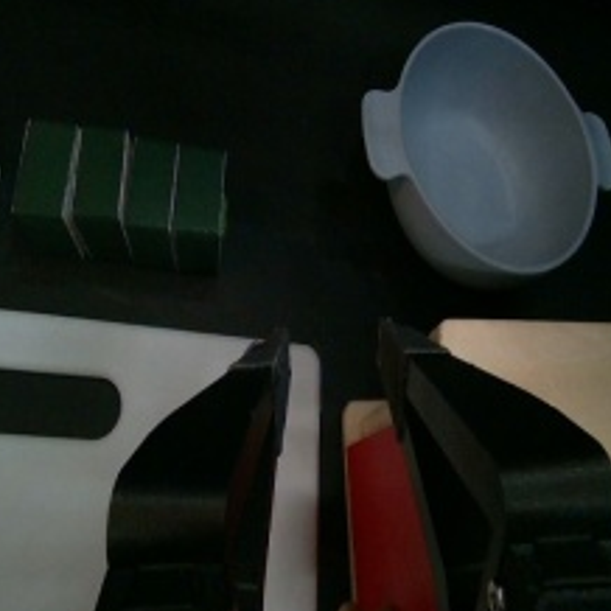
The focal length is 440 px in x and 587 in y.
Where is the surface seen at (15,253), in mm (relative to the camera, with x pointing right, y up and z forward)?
(-150, 20, 226)

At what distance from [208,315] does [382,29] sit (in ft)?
0.701

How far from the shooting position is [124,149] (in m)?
0.214

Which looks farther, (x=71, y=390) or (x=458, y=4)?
(x=458, y=4)

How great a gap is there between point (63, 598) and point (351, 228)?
0.203 metres

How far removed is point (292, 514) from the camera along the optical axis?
21.6 cm

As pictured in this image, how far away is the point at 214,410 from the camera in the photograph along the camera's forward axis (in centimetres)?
9.3

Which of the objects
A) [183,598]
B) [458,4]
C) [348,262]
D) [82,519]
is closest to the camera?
[183,598]

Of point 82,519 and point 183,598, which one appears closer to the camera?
point 183,598

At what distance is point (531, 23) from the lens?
0.367m

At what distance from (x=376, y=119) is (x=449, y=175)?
8.5 cm

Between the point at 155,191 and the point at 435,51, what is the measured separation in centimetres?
18.3

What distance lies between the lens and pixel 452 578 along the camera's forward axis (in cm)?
10.0

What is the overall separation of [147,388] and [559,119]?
0.280 metres

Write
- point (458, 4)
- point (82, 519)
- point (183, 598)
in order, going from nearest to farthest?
point (183, 598), point (82, 519), point (458, 4)

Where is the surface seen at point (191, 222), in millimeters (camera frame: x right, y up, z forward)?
(-55, 30, 212)

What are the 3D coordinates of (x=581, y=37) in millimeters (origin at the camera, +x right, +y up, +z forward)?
(243, 177, 376)

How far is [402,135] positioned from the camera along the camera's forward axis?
239 millimetres

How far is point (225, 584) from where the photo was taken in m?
0.070

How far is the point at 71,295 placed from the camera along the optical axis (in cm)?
22.6

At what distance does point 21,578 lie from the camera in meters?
0.185

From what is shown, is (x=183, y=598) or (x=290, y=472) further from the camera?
(x=290, y=472)

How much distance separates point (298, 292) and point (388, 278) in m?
0.057
